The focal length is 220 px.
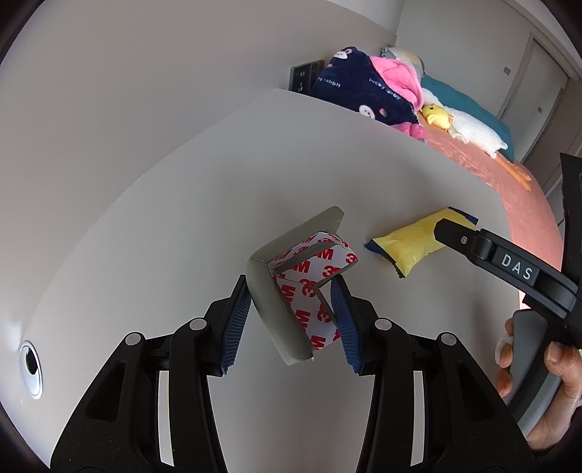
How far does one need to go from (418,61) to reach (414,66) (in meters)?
0.169

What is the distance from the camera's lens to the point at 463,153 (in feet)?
3.097

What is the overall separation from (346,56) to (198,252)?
20.21 inches

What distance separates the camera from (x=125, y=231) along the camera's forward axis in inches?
6.78

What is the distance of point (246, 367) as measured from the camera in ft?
0.424

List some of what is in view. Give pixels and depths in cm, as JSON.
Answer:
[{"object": "grey corner guard", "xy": [280, 309], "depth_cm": 8.8}]

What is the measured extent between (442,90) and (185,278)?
1.961 metres

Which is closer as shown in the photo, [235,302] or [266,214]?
[235,302]

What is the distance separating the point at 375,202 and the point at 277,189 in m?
0.104

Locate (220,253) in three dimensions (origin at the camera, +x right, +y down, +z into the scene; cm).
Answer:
(-5.8, 1.7, 17.5)

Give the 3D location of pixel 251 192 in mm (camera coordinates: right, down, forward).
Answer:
(-39, -39, 214)

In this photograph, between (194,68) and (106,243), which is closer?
(106,243)

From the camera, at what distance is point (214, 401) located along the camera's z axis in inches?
4.40

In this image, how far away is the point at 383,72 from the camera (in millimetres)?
400

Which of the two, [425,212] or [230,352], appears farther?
[425,212]

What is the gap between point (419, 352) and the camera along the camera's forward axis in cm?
6.3

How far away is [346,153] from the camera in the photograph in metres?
0.268

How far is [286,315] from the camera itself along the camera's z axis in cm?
8.7
